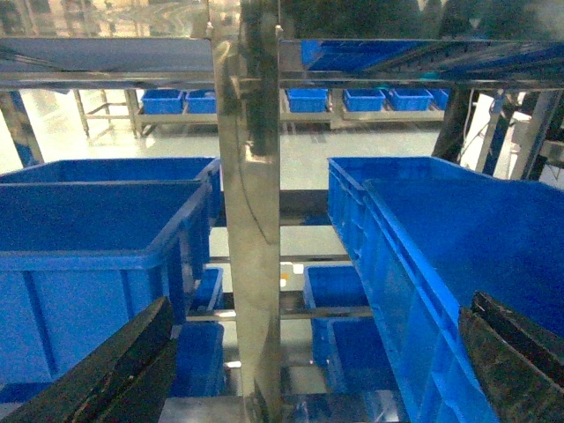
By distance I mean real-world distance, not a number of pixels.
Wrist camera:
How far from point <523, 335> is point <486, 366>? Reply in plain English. The distance separating point <486, 366> and point <523, 335> is roughly 0.018 m.
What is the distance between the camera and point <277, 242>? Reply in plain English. The distance between the camera and point <277, 242> comes out to 0.254 m.
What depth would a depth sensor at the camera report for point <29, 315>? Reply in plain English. The depth of point <29, 315> is 0.374 m.
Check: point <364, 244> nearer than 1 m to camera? yes
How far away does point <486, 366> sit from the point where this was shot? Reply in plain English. Relative to the camera, point <486, 366> sits at a depth of 0.092 m.
